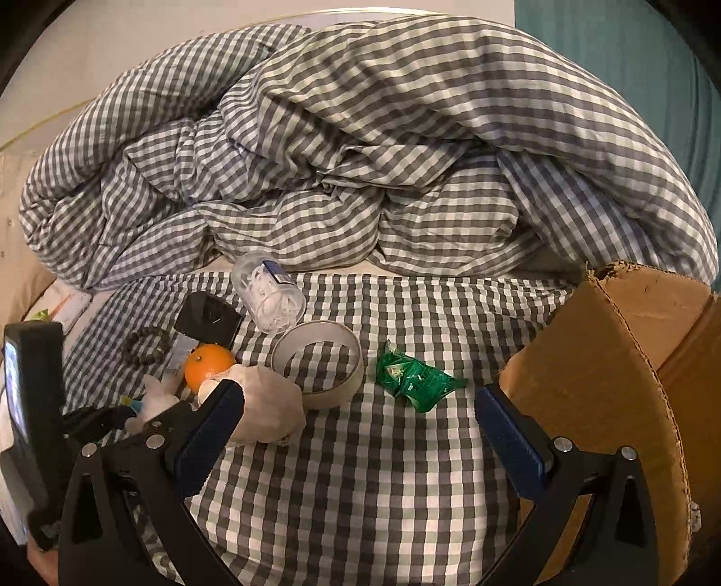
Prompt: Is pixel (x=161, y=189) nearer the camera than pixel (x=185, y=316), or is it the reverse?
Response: Pixel (x=185, y=316)

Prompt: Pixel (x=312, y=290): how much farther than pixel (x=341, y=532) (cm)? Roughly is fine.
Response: 19 centimeters

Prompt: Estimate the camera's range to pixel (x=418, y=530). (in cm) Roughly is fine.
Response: 15 centimeters

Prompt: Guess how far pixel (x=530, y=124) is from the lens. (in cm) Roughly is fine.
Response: 18 centimeters

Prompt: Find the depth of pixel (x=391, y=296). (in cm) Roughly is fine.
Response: 32 centimeters

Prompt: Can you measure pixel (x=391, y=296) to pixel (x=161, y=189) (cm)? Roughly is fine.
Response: 40 centimeters

